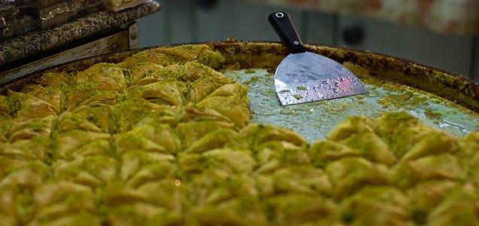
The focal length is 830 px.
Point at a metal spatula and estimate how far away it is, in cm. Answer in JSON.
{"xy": [308, 70], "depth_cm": 116.3}
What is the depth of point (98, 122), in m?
1.01
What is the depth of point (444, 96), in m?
1.13
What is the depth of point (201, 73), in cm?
115.1
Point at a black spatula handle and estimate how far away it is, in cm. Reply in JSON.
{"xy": [286, 32], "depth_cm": 124.0}
